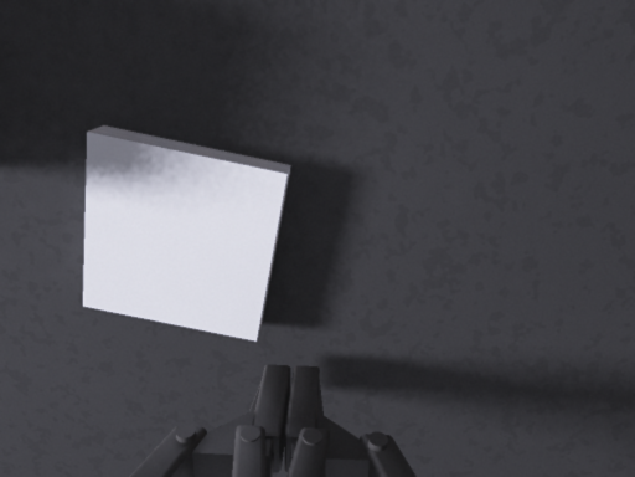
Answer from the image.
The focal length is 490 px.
Relative to the gripper, how far over to the left or right is the point at x=486, y=301? -> right: 5.4 cm
Looking at the image, is the point at x=564, y=189 situated on the gripper's left or right? -> right
Right or left: which way to slide the gripper toward the tile located at x=180, y=231? -> left
How far past the fingertips, in the pointing direction, is the point at x=564, y=189? -> 0.6 cm
fingers -> the point at x=573, y=227: lateral, vertical, depth? -> right: 7.4 cm, up: 4.7 cm, forward: 0.6 cm
How far off is the tile located at x=180, y=231 from whoever took this picture? -> 12.5 cm
fingertips to the point at x=486, y=301, forward component along the approach axis only? -> 0.6 cm
